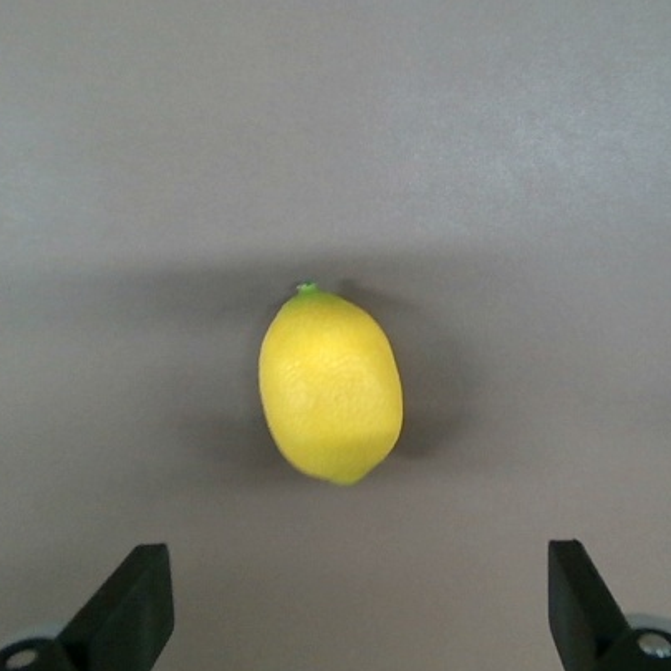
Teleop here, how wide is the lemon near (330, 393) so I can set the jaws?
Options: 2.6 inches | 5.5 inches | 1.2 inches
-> 2.6 inches
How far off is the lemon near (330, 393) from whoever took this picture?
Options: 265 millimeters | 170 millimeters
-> 265 millimeters
